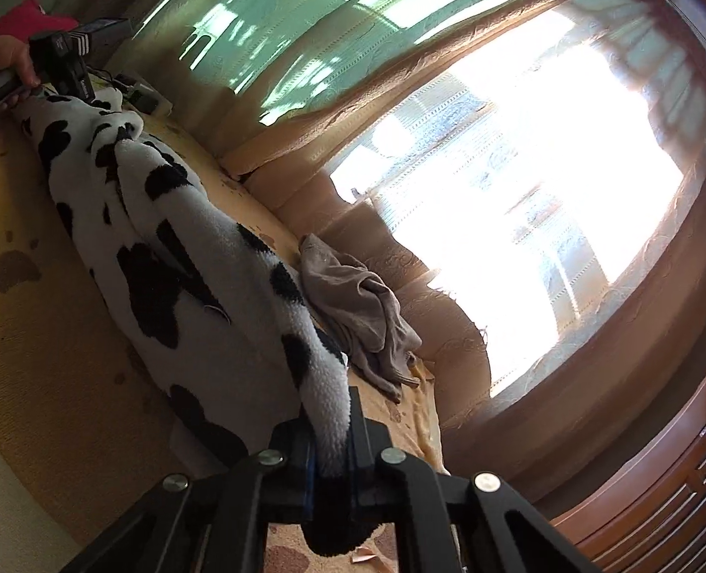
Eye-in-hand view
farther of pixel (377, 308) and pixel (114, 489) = pixel (377, 308)
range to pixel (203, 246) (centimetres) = 10.5
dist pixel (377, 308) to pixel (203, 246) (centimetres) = 36.4
